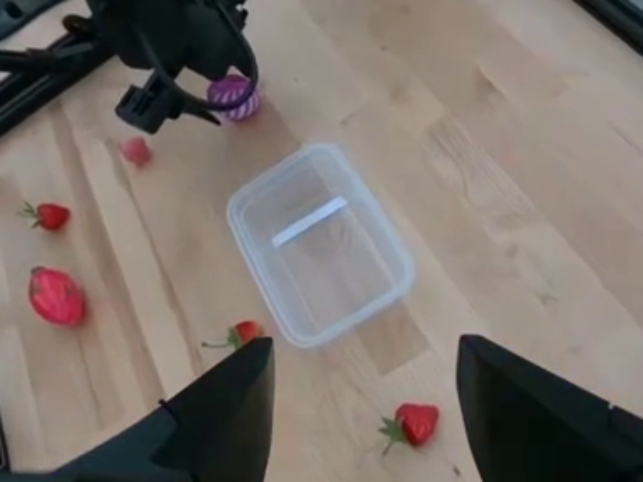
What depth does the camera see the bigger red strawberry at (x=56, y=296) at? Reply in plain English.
From the viewpoint of this photo, the bigger red strawberry at (x=56, y=296) is 56.1 cm away.
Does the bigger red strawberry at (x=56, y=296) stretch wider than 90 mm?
no
